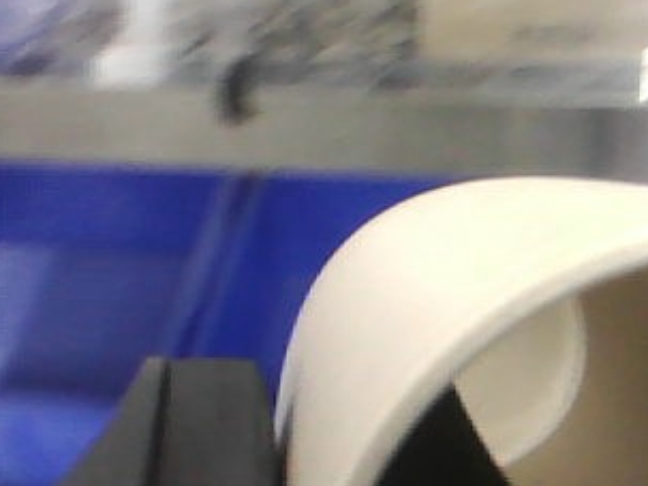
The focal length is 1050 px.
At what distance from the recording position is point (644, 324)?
164 millimetres

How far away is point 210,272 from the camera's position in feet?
3.324

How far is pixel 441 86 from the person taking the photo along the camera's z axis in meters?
0.572

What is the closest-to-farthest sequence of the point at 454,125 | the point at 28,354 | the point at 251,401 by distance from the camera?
the point at 251,401 < the point at 454,125 < the point at 28,354

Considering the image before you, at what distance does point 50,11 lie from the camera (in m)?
0.697

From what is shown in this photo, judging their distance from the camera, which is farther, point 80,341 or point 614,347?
point 80,341

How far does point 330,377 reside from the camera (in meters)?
0.111

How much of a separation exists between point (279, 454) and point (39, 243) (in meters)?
1.228

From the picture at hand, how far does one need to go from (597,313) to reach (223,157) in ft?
1.489

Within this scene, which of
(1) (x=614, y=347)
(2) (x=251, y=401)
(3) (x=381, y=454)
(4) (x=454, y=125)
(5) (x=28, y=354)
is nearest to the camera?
(3) (x=381, y=454)

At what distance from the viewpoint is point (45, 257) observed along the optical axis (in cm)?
127.4

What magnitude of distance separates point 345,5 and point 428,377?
0.606m

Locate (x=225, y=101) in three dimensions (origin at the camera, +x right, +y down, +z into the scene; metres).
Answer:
(-0.055, -0.080, 0.594)

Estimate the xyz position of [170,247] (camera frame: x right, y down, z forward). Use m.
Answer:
(-0.181, 0.005, 1.248)

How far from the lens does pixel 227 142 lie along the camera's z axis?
619mm

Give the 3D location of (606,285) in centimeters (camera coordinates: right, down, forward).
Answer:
(4.4, 0.7, 16.9)

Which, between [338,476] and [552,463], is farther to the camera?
[552,463]

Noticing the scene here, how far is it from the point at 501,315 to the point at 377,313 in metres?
0.028

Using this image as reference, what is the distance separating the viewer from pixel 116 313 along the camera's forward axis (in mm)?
1195

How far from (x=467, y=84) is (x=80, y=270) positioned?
30.77 inches

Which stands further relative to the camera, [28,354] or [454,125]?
[28,354]

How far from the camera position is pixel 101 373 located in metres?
1.130

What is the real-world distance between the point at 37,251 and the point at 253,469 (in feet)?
4.039
